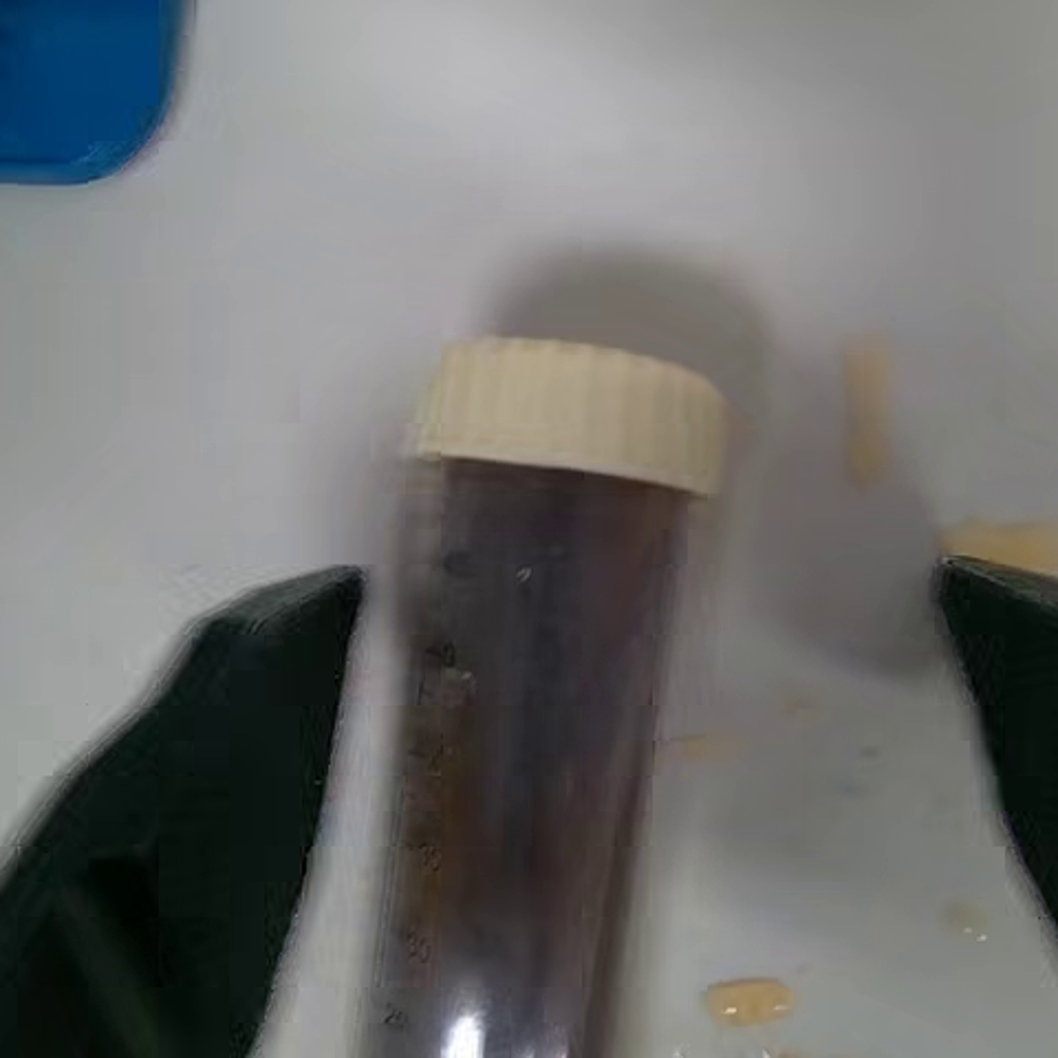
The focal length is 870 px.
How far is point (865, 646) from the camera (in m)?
0.102
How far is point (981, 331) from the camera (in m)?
0.102
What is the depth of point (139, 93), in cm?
11.5
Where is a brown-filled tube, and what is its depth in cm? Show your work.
Pixel: (514, 772)
Edges: (403, 692), (657, 722)
Size in pixels = √((657 - 403)² + (722 - 692)²) = 256 px
Real size ≈ 2.7 cm
Depth = focal length × real size / size in pixels = 870 × 2.7 / 256 = 9.2 cm
